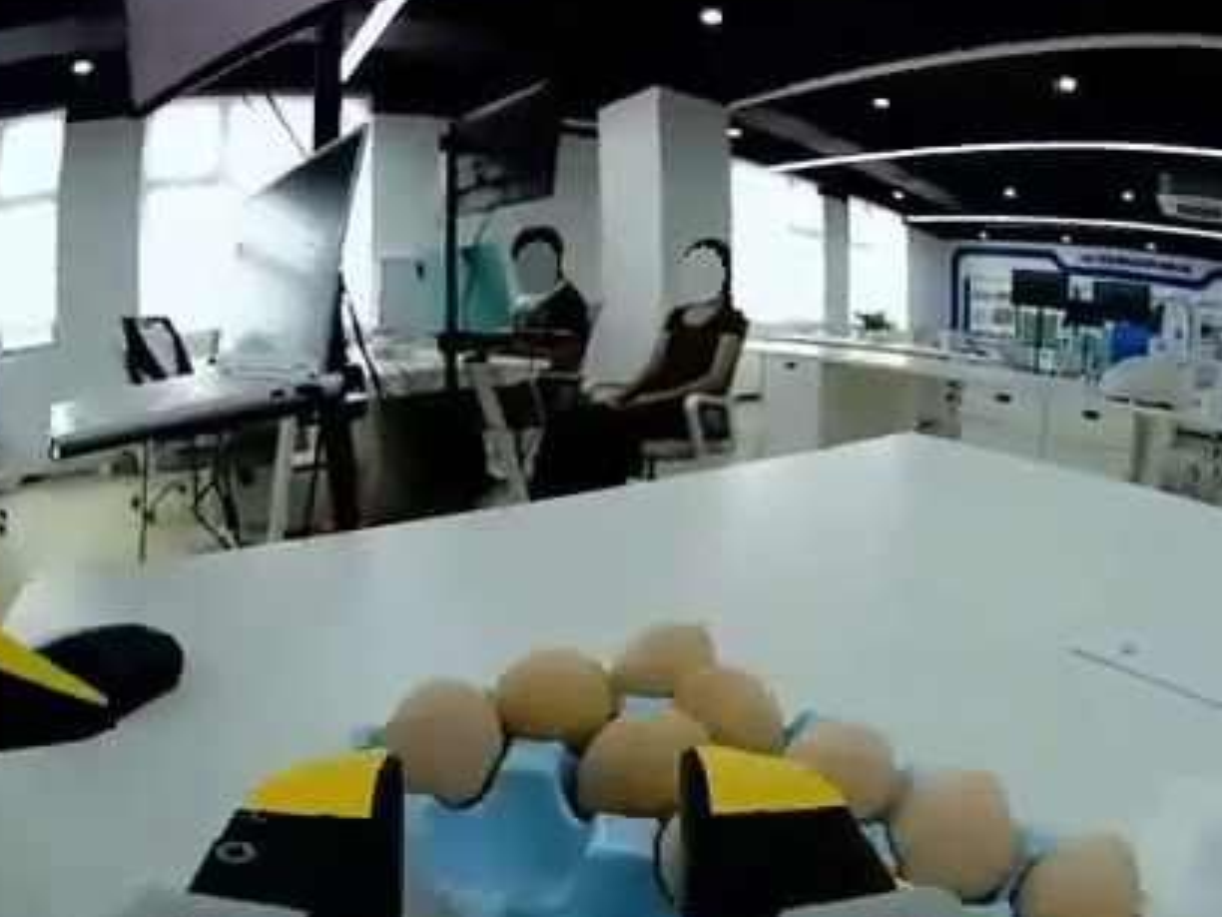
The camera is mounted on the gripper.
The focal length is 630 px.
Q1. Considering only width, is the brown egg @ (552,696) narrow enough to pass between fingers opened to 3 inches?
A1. yes

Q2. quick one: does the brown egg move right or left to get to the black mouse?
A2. left

